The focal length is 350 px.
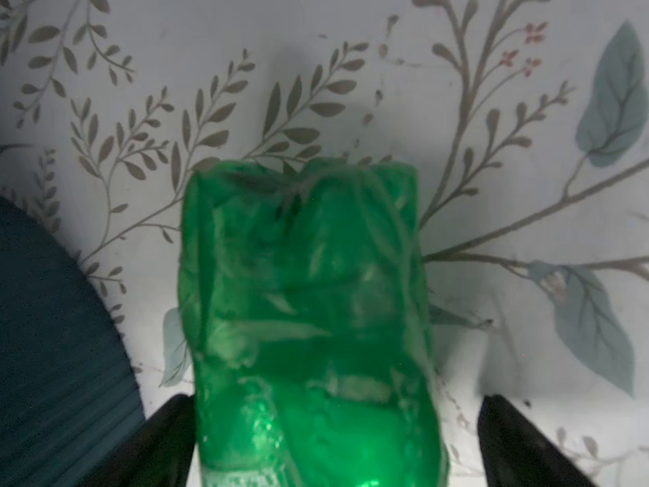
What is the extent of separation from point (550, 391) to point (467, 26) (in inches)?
3.79

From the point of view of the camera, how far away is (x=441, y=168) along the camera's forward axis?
9.4 cm

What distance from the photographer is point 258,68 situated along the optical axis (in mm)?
104

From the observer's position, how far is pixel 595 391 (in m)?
0.094

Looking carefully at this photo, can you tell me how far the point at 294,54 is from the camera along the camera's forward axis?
10.0 cm

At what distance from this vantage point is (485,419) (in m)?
0.094

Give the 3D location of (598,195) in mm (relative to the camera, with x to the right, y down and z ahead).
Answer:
(70, -11, 85)

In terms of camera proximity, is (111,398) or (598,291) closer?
(598,291)

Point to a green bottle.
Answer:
(306,315)

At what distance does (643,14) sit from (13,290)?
188 millimetres

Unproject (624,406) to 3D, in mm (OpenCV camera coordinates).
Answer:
(80, 40, 93)

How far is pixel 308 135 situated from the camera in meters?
0.104

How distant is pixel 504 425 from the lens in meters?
0.083

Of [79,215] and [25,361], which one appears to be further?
[79,215]

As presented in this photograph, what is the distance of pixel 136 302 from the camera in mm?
133

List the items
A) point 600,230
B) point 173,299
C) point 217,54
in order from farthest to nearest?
point 173,299 → point 217,54 → point 600,230

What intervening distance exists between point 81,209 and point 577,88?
164 mm

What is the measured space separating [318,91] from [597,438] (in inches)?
4.73
